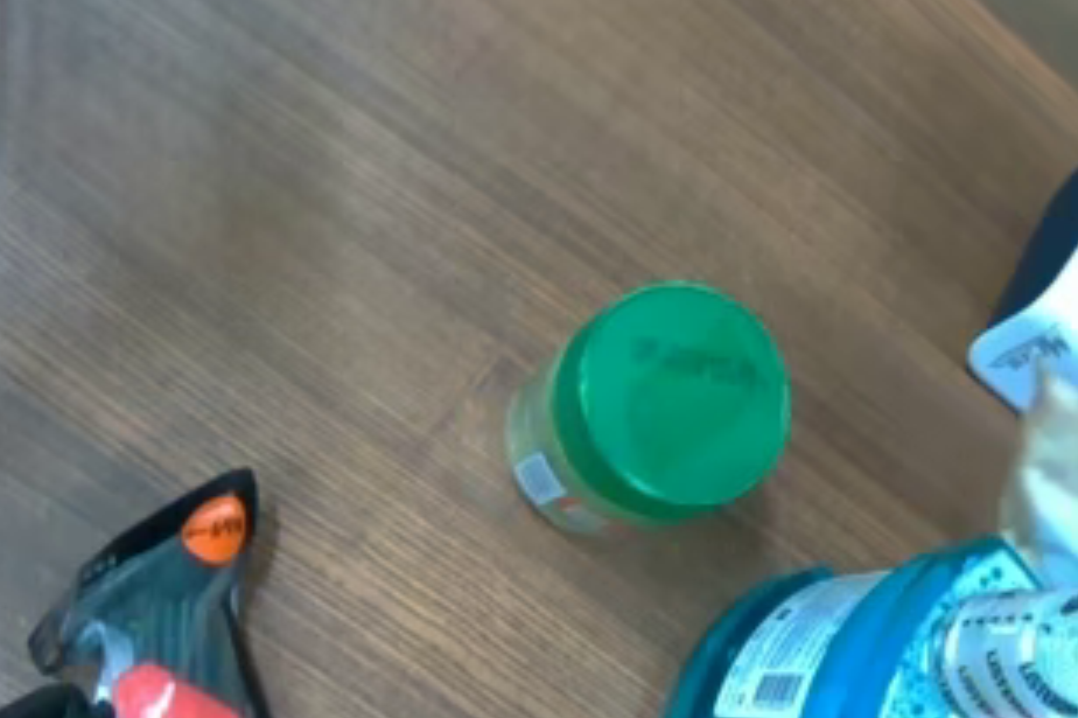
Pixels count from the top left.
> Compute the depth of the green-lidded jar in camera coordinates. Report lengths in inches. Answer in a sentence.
The camera is 13 in from the green-lidded jar.
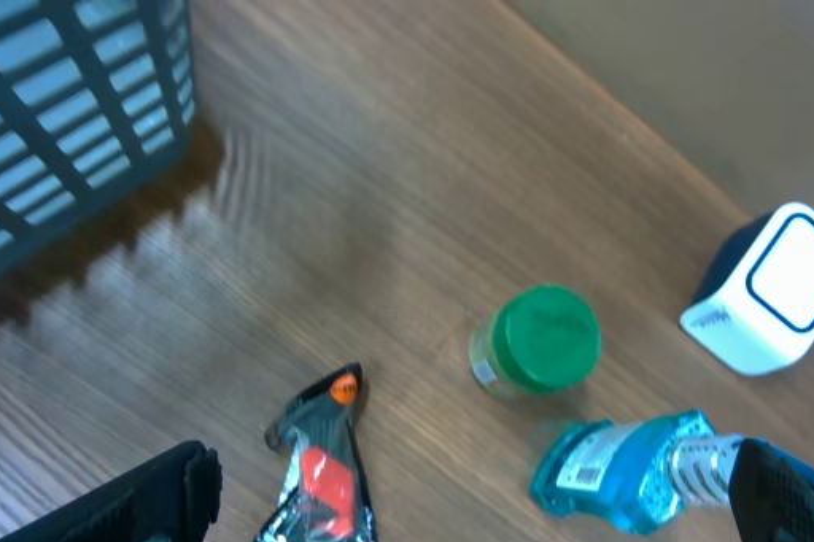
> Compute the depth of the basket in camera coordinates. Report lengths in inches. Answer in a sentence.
The camera is 9 in from the basket.
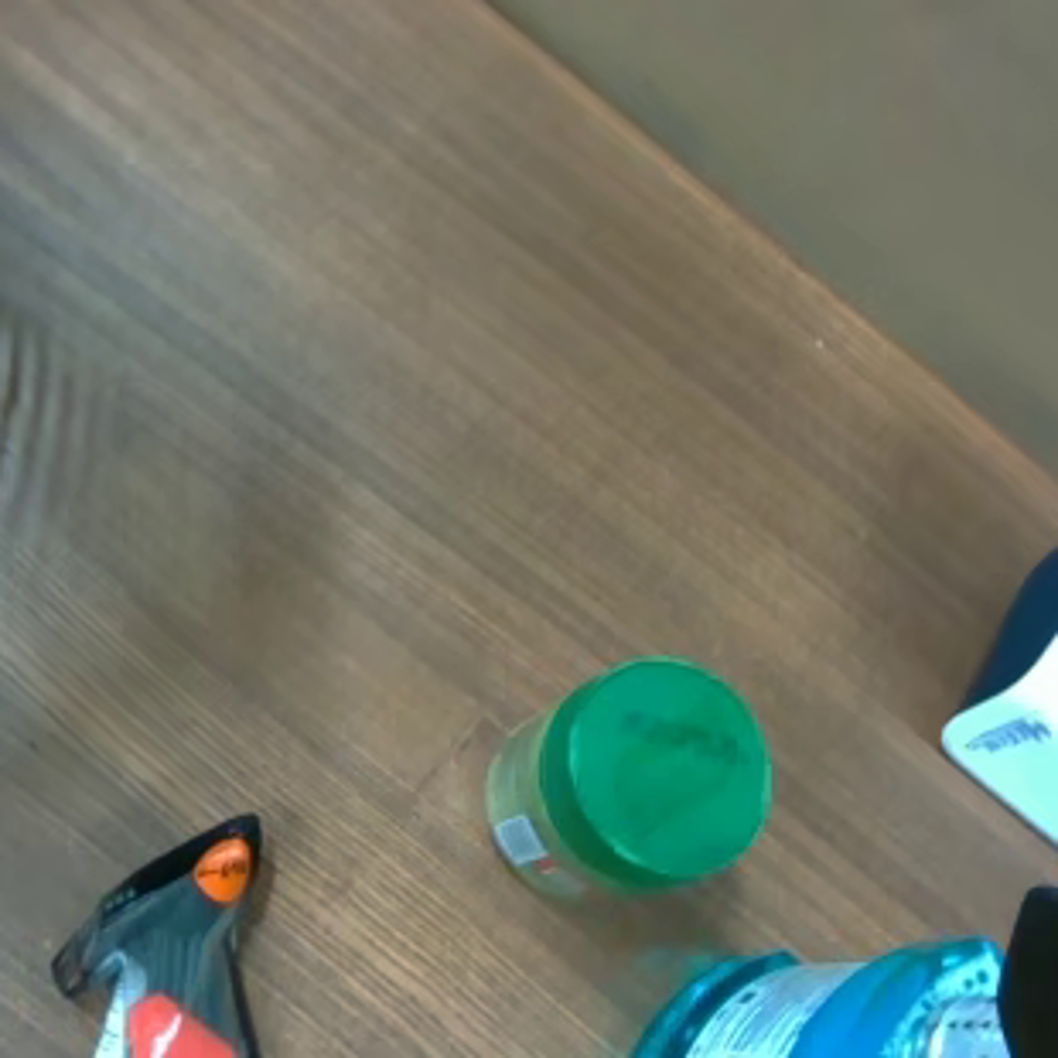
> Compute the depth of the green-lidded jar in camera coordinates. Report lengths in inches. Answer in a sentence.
The camera is 13 in from the green-lidded jar.
